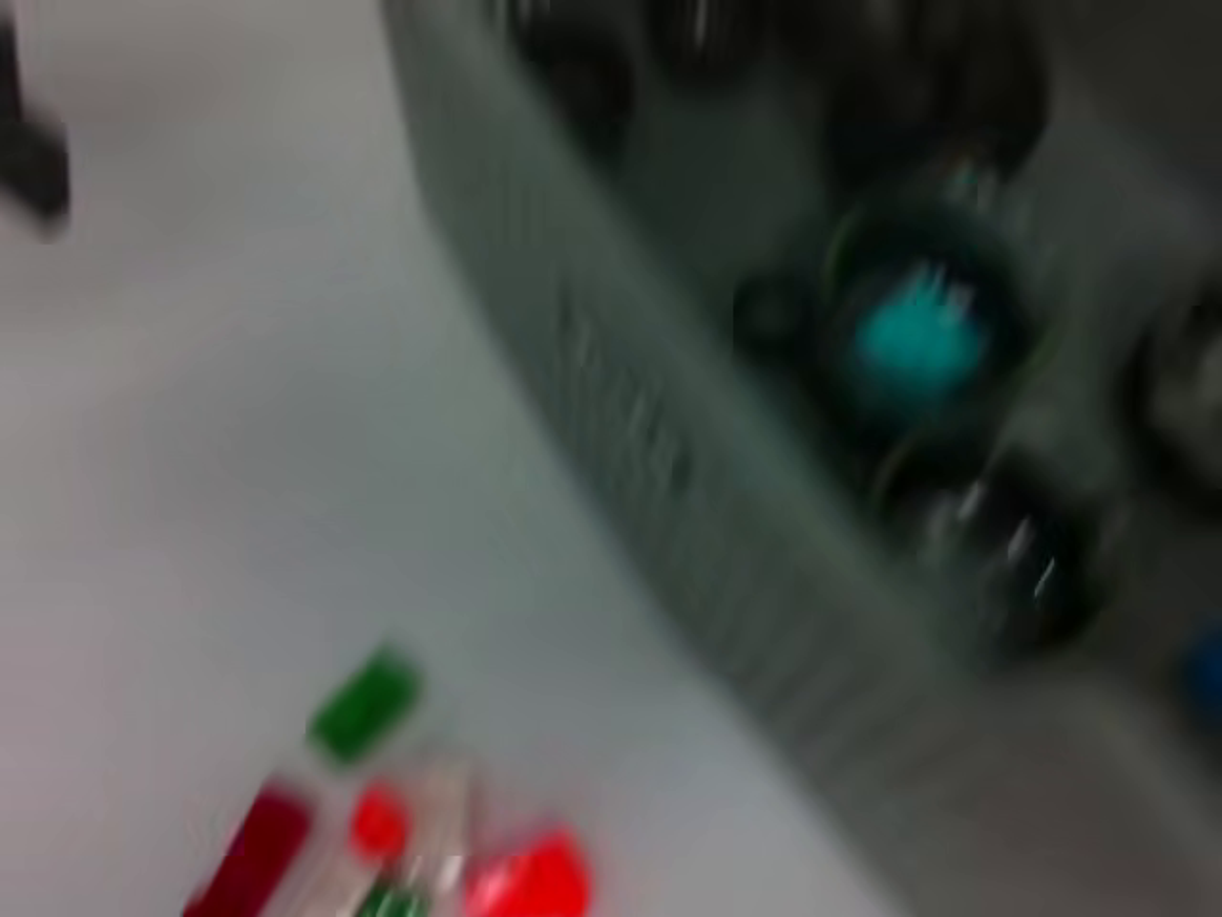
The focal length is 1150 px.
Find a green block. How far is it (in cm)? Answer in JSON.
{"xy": [379, 696], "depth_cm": 34.0}
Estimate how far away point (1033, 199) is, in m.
0.42
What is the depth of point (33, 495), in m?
0.36
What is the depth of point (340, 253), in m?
0.40
